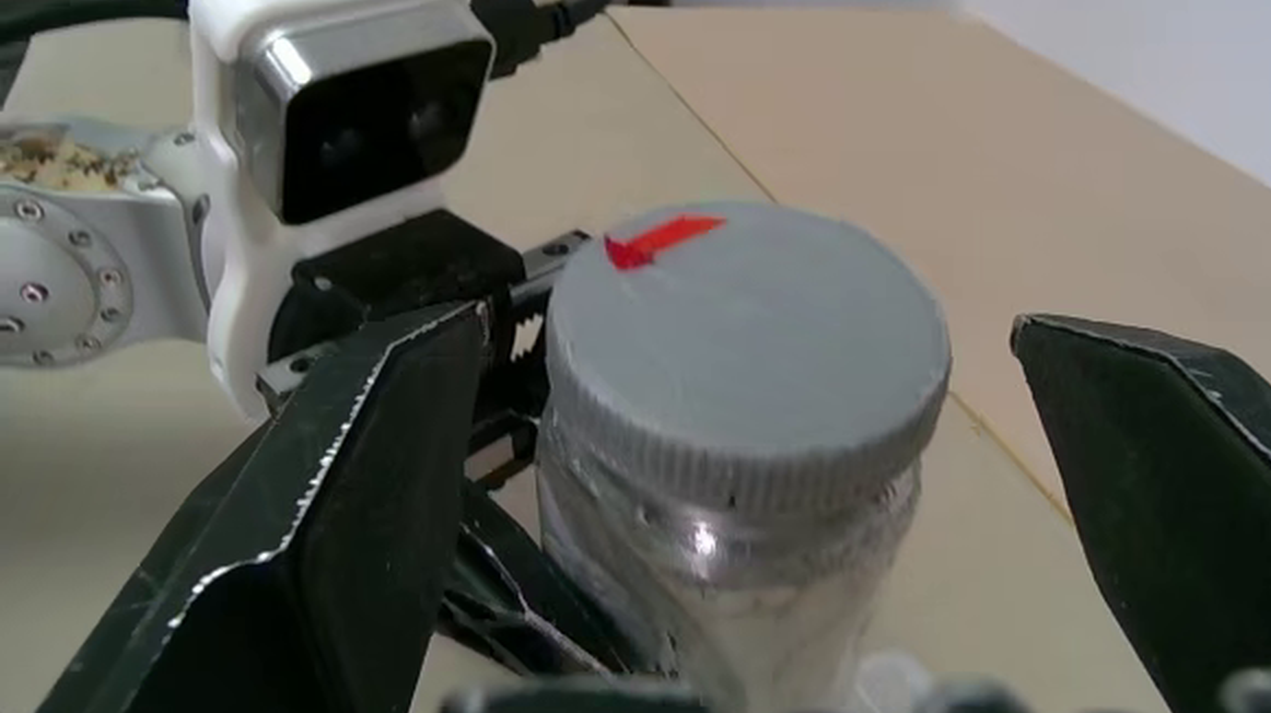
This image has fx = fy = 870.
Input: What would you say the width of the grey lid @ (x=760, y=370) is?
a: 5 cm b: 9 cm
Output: a: 5 cm
